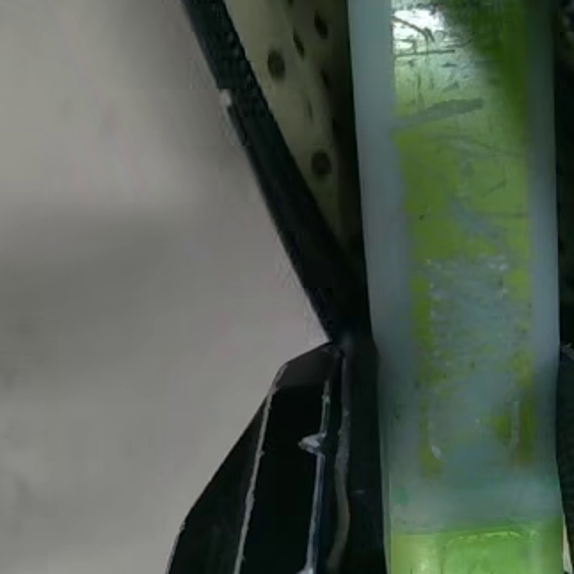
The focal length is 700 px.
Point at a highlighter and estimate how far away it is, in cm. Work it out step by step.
Pixel: (457, 290)
Opposite edges: (372, 319), (558, 309)
Size in pixels = √((558 − 372)² + (319 − 309)²) = 186 px
Physical size ≈ 2.3 cm
Depth = focal length × physical size / size in pixels = 700 × 2.3 / 186 = 8.7 cm
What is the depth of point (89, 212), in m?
0.115
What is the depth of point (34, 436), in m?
0.116
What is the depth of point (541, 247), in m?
0.085
